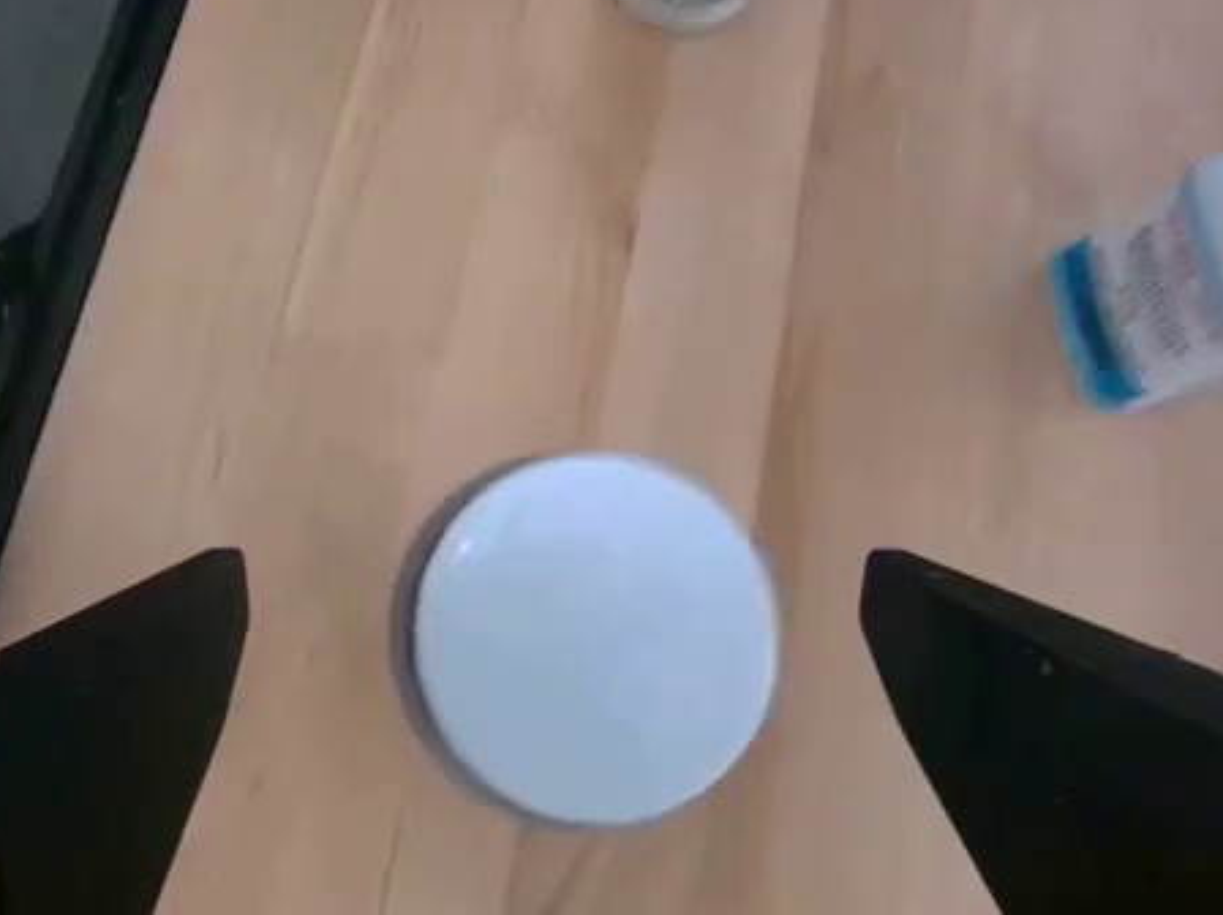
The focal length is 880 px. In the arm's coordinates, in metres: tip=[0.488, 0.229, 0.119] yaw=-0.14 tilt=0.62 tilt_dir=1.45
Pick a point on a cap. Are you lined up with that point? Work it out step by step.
Cap: pixel (589, 635)
Spot straight below the gripper: (562, 587)
Gap right in the picture ≈ 0.004 m
Gap up in the picture ≈ -0.007 m
Picture right, in the arm's axes = (cos(yaw), sin(yaw)) = (cos(-0.14), sin(-0.14)) = (0.990, -0.140)
Picture up, in the arm's axes = (-sin(yaw), cos(yaw)) = (0.140, 0.990)
Move = gap right * picture right + gap up * picture up = 0.004 * (0.990, -0.140) + (-0.007) * (0.140, 0.990) = (0.003, -0.007) m
Target = tip + move = (0.488, 0.229) + (0.003, -0.007) = (0.491, 0.222) m
Distance to move = sqrt(0.003^2 + (-0.007)^2) = 0.008 m
Lined up (within 0.02 m)? 0.008 < 0.02, so yes
